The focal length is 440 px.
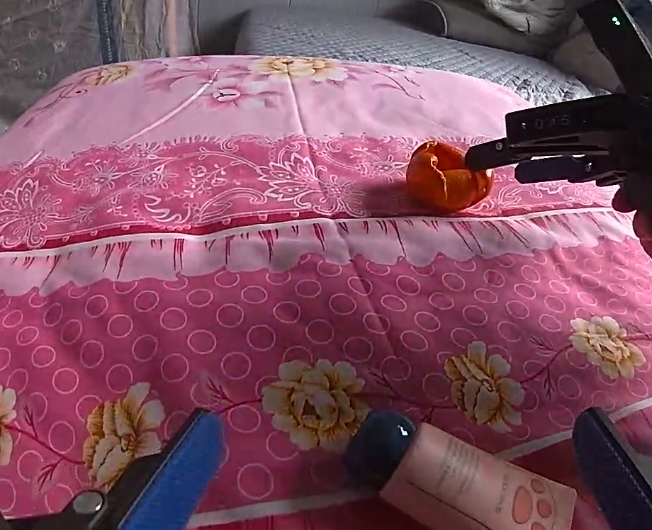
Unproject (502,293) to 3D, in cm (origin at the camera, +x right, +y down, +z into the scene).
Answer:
(10.7, 1.7, 25.1)

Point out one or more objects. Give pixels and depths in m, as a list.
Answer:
- pink tube [472, 500]: 0.133 m

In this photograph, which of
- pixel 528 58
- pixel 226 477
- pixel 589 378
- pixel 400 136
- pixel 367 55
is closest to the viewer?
pixel 226 477

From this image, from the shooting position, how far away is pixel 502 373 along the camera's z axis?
20.4 centimetres

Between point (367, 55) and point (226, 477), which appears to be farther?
point (367, 55)

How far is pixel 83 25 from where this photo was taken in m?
1.074

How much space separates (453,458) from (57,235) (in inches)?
11.12

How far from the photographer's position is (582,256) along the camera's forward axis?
0.935 feet

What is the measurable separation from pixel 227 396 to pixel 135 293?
0.084 meters

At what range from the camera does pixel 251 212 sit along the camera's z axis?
0.965 feet

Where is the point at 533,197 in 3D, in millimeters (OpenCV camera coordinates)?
(178, -61, 346)

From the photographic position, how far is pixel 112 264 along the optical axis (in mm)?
245

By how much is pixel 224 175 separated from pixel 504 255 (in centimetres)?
21.8

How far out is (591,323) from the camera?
0.231 meters

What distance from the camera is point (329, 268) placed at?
25.4 cm

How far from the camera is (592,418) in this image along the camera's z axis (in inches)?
3.63

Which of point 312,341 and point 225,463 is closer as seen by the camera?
point 225,463

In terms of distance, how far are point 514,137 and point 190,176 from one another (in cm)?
23.7
